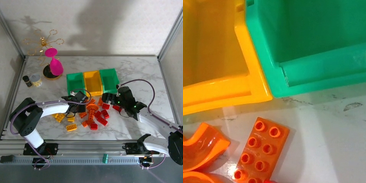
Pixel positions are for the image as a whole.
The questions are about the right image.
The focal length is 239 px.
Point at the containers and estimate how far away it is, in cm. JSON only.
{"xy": [212, 94], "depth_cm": 22.4}
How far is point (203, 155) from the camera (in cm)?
23.4
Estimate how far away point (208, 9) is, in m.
0.312
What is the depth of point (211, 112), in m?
0.266
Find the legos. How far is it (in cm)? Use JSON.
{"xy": [261, 151], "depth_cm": 21.3}
